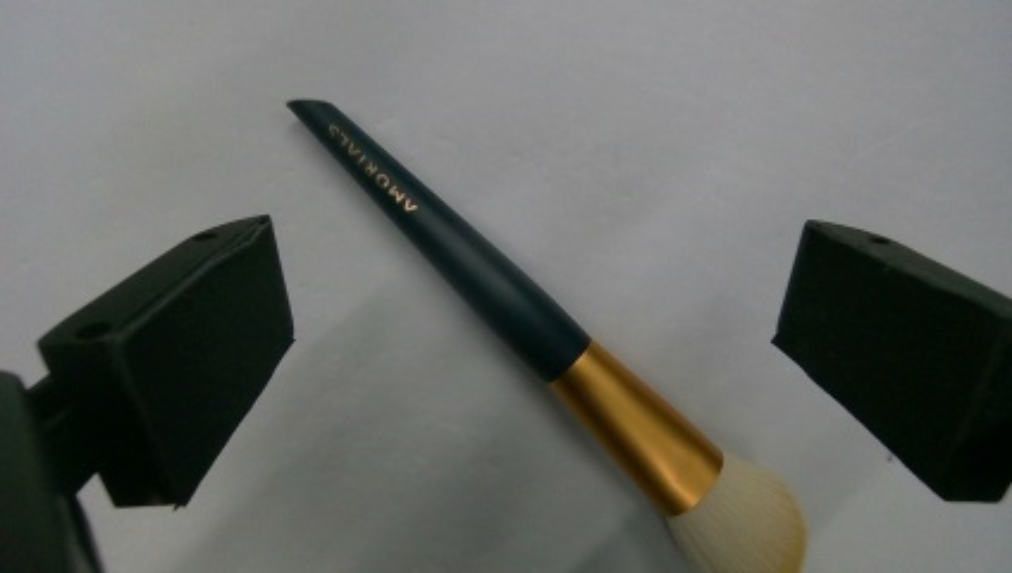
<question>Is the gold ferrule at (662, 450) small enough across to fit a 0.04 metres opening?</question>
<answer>Yes.</answer>
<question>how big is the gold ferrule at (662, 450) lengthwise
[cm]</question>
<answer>4.6 centimetres.</answer>
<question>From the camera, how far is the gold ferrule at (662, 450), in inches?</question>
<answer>5.1 inches.</answer>
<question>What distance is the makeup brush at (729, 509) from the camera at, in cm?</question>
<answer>12.7 centimetres.</answer>
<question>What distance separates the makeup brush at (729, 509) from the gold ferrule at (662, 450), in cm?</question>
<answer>2.2 centimetres.</answer>
